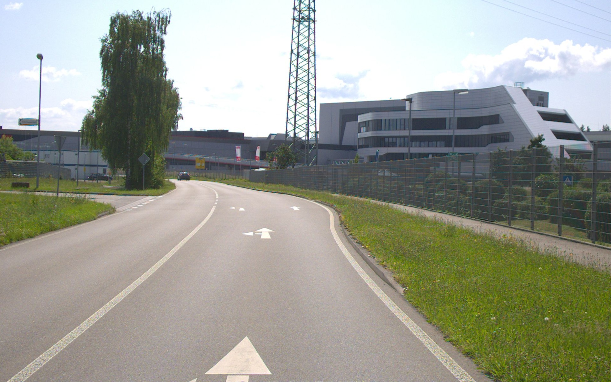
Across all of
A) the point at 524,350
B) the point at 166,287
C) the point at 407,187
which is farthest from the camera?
the point at 407,187

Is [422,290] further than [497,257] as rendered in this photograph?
No

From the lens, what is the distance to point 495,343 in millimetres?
9399

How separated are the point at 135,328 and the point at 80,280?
16.8 feet

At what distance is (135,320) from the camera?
1140cm

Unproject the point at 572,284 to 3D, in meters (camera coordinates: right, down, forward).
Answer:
(3.33, 1.20, 13.52)

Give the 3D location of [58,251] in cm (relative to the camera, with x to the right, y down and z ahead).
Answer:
(-476, 123, 2118)

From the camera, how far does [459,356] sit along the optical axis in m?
9.32

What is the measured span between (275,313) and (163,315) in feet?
4.05

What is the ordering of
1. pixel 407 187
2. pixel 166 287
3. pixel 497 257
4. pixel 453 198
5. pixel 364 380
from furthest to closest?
pixel 407 187
pixel 453 198
pixel 497 257
pixel 166 287
pixel 364 380

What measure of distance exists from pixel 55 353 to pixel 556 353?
164 inches

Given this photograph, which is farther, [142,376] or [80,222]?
[80,222]

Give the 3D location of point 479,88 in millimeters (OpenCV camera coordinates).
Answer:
(11088, -6195, 68678)

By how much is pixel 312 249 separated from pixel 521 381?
13941 millimetres

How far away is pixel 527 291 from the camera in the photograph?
1285 centimetres

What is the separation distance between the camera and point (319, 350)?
958 cm

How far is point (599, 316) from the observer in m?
11.0

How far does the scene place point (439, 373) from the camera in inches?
339

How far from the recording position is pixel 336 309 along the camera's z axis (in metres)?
12.4

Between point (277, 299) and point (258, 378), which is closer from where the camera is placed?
point (258, 378)

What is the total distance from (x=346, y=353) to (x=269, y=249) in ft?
39.2

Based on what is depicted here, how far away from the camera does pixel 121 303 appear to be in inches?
506

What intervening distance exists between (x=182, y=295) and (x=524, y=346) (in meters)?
5.66
